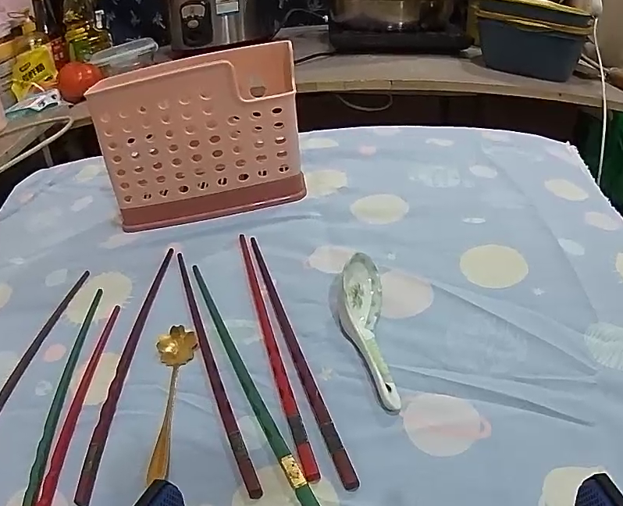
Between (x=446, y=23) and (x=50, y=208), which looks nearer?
(x=50, y=208)

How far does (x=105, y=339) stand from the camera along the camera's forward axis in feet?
1.075

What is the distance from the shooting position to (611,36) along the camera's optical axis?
972mm

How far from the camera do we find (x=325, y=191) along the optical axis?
1.546 ft

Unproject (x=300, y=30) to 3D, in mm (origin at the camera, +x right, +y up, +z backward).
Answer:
(-49, 615, -1231)

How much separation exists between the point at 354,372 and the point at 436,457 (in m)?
0.074

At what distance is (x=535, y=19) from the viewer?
0.695 meters

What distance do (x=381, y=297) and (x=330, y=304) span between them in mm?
35

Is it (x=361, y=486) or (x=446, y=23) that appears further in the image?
(x=446, y=23)

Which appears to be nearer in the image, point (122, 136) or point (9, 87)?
point (122, 136)

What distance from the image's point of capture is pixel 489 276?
13.35 inches

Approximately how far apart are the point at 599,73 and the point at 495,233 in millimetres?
732

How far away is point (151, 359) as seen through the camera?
1.011 feet

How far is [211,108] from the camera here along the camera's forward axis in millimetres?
405

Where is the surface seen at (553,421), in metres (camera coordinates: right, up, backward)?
(0.133, -0.089, -0.230)

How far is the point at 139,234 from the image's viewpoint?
44.8 cm

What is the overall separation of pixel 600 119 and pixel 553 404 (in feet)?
2.687

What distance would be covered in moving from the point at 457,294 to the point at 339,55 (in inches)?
28.07

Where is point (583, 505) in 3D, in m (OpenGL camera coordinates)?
(0.064, -0.058, -0.089)

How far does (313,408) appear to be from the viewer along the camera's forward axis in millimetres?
257

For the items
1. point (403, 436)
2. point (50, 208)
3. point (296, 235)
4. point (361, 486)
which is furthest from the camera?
point (50, 208)

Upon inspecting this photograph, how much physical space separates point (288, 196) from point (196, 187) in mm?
88

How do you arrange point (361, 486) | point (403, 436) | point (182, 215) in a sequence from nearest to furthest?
point (361, 486) < point (403, 436) < point (182, 215)
